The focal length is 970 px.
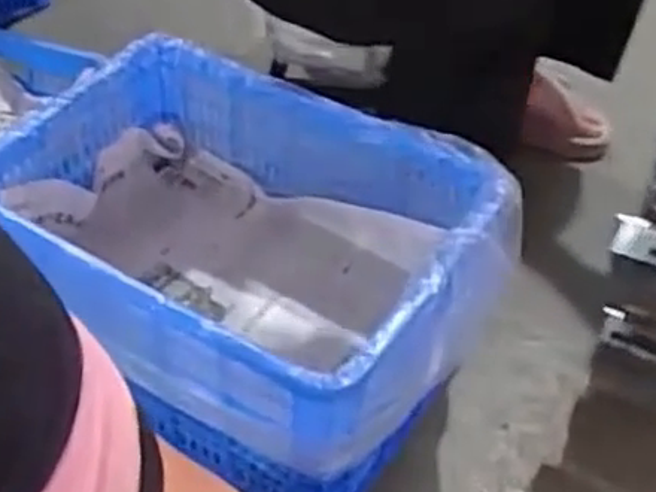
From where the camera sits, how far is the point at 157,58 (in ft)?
3.82

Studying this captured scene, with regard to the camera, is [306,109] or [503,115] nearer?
[306,109]

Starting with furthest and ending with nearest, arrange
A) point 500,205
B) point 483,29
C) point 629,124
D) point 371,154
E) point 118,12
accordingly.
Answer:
point 118,12 → point 629,124 → point 483,29 → point 371,154 → point 500,205

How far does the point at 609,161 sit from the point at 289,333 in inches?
23.13

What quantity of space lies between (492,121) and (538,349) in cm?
30.4

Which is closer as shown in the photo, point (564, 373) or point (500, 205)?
point (500, 205)

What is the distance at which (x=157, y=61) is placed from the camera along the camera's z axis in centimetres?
116.6

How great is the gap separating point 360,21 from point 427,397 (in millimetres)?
515

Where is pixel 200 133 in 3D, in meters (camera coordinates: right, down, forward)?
(-0.159, -0.140, 1.208)

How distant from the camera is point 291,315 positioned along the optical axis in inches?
43.24

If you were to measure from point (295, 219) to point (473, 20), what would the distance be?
31.9 cm

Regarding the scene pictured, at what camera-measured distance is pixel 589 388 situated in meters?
1.14

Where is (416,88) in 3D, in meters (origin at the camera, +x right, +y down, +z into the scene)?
(0.115, -0.205, 1.288)

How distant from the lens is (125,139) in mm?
1168

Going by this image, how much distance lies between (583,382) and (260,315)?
0.38 m

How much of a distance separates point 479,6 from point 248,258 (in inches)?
16.18

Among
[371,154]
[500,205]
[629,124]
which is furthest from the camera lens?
[629,124]

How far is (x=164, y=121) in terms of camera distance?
4.026 ft

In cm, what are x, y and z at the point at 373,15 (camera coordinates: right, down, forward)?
(5.6, -28.8, 123.1)

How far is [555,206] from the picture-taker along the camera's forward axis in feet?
4.38

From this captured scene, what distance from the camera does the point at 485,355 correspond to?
1.17 metres

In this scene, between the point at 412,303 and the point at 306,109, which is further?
the point at 306,109

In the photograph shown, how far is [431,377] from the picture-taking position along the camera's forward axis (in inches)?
37.55
